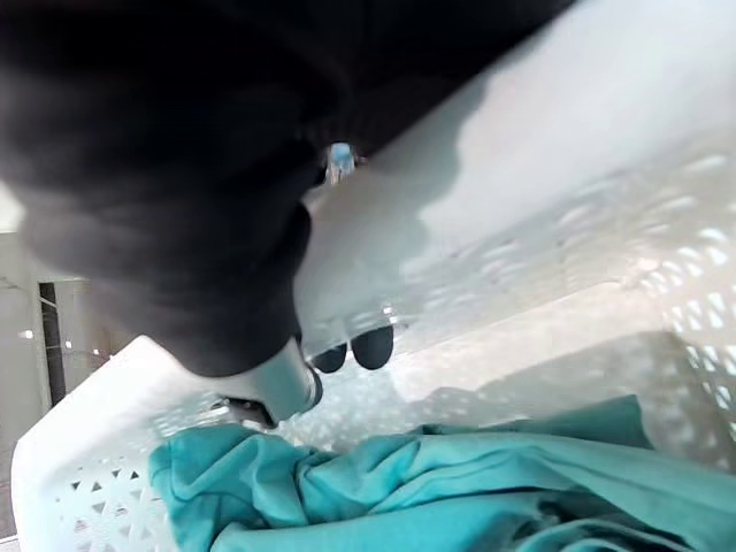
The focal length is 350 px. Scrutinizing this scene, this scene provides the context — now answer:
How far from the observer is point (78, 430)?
15.1 cm

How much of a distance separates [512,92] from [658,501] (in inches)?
5.98

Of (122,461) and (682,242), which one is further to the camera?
(122,461)

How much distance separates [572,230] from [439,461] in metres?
0.13

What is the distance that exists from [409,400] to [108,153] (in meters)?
0.22

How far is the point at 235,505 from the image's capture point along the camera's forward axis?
0.601 feet

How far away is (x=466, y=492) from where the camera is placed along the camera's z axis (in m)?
0.16

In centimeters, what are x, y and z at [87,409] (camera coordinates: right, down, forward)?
(-11.0, 5.0, 14.2)

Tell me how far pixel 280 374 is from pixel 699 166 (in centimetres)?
9.9

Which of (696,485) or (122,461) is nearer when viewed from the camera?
(696,485)

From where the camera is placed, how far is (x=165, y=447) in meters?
0.19

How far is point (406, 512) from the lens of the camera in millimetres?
155

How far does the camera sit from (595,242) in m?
0.11

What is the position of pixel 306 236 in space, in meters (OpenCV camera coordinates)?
(-0.010, -0.010, 0.067)

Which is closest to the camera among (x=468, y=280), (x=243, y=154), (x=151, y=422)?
(x=243, y=154)

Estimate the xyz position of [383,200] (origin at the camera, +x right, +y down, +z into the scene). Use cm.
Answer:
(0.5, -1.8, 7.2)

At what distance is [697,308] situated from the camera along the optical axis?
0.474 ft

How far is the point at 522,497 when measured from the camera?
0.483ft

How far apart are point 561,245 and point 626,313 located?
0.383 feet

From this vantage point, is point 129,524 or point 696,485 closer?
point 696,485

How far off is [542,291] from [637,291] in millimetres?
56

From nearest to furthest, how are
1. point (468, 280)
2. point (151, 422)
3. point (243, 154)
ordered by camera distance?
point (243, 154)
point (468, 280)
point (151, 422)

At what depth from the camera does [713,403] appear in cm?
15.7
